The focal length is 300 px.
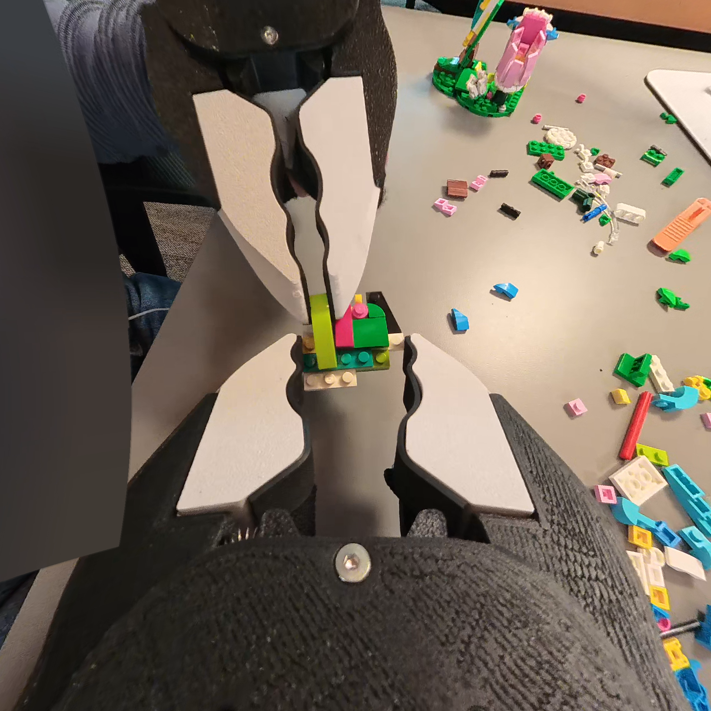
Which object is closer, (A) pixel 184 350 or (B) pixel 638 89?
(A) pixel 184 350

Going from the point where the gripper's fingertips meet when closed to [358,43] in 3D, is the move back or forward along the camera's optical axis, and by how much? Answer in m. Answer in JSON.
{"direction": "back", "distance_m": 0.030}

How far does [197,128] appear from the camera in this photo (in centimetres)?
11.2

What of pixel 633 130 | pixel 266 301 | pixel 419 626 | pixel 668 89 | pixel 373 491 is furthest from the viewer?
pixel 668 89

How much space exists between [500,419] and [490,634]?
0.050 m

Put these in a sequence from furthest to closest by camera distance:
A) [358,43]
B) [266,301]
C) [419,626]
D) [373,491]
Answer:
[266,301] → [373,491] → [358,43] → [419,626]

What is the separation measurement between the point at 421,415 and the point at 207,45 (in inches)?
5.80

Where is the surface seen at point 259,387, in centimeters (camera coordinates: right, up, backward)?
(-2.9, -1.0, -9.2)

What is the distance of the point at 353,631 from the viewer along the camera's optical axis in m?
0.042

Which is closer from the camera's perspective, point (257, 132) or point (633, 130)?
point (257, 132)

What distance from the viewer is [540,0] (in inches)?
14.90

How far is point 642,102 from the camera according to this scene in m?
0.332

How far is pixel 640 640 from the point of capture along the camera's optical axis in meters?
0.045

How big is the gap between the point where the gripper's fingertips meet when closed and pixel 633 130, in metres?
0.395

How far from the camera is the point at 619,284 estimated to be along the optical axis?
21.9cm

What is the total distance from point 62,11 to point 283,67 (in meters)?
0.165

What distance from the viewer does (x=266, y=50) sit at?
109mm

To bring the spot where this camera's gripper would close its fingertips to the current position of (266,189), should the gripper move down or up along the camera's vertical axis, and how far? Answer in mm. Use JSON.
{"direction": "up", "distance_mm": 55}

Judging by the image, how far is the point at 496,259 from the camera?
0.728 ft

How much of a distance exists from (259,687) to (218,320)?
0.178m

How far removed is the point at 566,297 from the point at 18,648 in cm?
33.6

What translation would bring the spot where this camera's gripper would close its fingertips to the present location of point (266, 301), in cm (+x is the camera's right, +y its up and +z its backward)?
(-5.8, 2.5, -5.1)

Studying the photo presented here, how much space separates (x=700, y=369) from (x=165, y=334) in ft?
1.105

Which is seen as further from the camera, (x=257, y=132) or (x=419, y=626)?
(x=257, y=132)

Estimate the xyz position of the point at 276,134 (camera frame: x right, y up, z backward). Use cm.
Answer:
(-3.1, 8.5, -11.5)

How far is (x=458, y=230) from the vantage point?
0.232 meters

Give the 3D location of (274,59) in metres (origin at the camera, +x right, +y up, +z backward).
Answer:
(-0.031, 0.113, -0.114)
